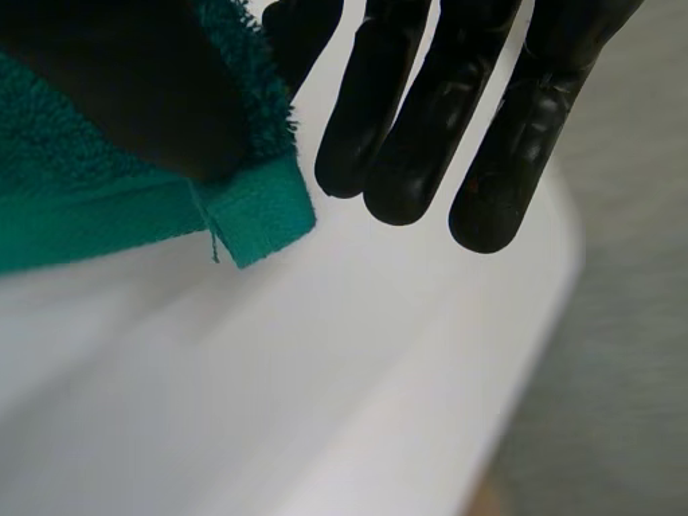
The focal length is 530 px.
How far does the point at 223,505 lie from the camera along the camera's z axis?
0.27 metres

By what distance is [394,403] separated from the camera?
0.39 m

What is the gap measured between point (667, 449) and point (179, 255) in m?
0.76

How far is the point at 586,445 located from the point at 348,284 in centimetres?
63.1

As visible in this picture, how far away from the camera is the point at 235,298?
0.958 ft

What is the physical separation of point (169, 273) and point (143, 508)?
108 millimetres

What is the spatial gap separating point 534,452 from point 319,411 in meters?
0.68

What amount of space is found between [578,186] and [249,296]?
49.9 centimetres

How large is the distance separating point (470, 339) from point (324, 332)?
20.1 centimetres

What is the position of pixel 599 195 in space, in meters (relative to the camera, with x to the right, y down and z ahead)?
(0.306, -0.075, 0.641)

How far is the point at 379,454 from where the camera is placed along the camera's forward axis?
0.37 m

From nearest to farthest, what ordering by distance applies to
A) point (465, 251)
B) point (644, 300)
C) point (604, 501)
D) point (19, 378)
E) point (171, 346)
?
point (19, 378), point (171, 346), point (465, 251), point (644, 300), point (604, 501)

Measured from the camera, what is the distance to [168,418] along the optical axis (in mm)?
251

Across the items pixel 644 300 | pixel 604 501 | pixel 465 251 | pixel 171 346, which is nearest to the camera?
pixel 171 346

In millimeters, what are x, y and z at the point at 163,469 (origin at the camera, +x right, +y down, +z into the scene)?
(-84, 99, 247)

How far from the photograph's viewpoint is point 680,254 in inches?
24.58

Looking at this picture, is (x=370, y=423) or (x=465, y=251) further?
(x=465, y=251)

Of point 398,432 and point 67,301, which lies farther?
point 398,432

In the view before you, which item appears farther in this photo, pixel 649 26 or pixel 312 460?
pixel 649 26

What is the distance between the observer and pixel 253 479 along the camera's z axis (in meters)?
0.28

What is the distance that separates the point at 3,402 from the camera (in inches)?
7.89

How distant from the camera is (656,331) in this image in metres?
0.68

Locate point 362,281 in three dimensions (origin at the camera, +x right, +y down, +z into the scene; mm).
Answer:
(13, 17, 381)
